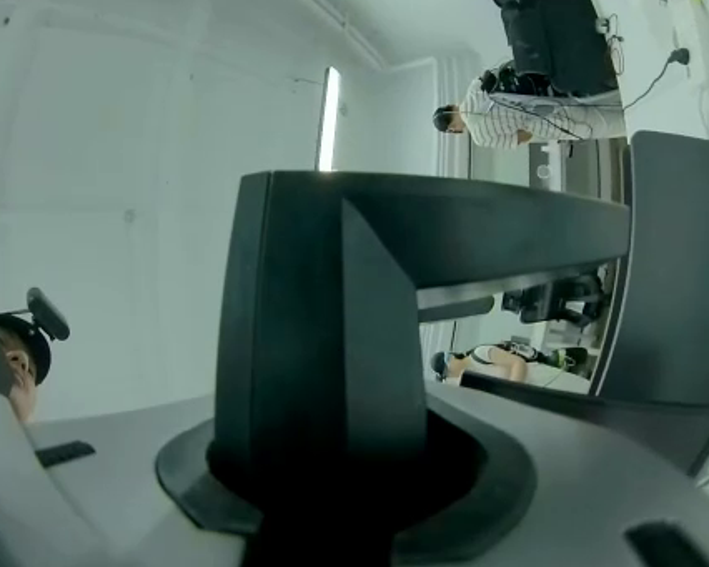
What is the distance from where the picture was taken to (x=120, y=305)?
5.087ft

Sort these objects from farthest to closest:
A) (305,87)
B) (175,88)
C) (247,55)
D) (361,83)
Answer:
(361,83), (305,87), (247,55), (175,88)

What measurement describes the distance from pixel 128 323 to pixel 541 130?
10.410ft

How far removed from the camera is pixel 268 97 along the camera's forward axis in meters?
2.171

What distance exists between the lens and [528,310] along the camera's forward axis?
6.592ft

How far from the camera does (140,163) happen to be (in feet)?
4.753

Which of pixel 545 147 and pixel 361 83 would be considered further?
pixel 361 83

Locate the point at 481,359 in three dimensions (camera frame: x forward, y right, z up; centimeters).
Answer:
(157.0, 84.6, -51.8)

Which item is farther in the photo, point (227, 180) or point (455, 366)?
point (227, 180)

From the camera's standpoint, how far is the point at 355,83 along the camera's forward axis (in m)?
2.971

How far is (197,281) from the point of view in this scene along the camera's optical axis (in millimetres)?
2074

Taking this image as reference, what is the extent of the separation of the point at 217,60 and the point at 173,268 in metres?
1.993

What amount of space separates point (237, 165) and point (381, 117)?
7.615ft

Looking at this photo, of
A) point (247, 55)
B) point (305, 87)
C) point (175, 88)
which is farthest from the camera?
point (305, 87)

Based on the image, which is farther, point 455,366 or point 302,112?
point 302,112

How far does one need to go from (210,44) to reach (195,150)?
1088mm

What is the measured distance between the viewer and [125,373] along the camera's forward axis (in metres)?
1.632

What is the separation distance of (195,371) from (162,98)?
2513mm

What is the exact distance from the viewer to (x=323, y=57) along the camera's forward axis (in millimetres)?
2514

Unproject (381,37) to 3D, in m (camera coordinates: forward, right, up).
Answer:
(2.371, 0.397, 3.151)

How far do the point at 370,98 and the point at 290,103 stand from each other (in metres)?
1.469

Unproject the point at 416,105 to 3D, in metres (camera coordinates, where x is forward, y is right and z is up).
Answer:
(2.855, 0.866, 2.368)

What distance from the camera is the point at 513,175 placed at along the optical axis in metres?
2.733
